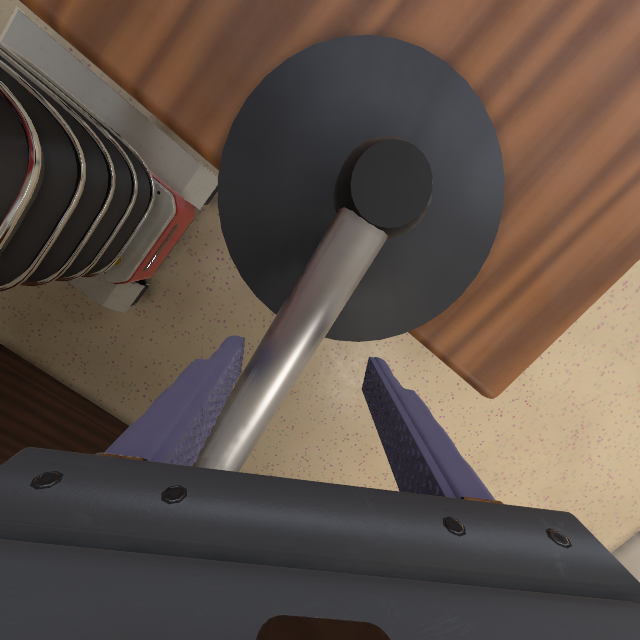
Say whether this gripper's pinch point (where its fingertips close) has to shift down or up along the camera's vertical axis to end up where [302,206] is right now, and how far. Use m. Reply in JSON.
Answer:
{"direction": "up", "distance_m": 0.115}

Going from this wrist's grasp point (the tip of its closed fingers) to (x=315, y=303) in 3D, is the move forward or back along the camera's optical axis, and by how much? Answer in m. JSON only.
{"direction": "back", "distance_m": 0.022}

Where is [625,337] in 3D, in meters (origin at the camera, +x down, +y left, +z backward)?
(0.065, -1.127, -1.171)

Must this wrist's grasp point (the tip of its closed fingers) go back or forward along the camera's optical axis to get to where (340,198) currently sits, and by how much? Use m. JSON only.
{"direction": "back", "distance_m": 0.026}

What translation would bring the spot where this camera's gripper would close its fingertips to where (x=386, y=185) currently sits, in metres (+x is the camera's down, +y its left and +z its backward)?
(-0.100, -0.045, 0.038)

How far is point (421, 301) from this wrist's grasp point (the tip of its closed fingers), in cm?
12.7

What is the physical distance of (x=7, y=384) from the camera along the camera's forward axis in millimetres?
1001

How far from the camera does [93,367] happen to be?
1130 millimetres

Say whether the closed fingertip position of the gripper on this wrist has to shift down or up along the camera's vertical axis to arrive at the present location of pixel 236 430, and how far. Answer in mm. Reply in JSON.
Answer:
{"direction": "down", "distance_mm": 42}

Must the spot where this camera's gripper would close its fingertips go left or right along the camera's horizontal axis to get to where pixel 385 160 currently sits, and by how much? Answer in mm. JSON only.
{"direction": "right", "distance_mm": 44}

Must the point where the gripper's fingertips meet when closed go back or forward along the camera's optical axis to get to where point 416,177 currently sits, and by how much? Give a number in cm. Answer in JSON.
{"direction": "back", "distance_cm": 3.8}

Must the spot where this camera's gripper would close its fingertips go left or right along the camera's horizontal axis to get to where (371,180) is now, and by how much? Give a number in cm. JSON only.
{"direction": "right", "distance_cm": 3.7}

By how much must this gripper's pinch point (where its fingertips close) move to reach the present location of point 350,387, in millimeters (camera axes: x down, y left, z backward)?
(223, -123, -976)

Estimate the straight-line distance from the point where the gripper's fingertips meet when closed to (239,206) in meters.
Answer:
0.138

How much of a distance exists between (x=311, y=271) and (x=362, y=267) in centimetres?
3.0

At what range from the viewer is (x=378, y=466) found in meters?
1.269

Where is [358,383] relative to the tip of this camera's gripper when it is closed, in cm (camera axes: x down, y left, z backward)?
(20.7, -15.3, -97.3)

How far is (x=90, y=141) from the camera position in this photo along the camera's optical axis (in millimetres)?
578

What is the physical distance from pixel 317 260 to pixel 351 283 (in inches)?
0.94

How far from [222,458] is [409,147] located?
0.215 m
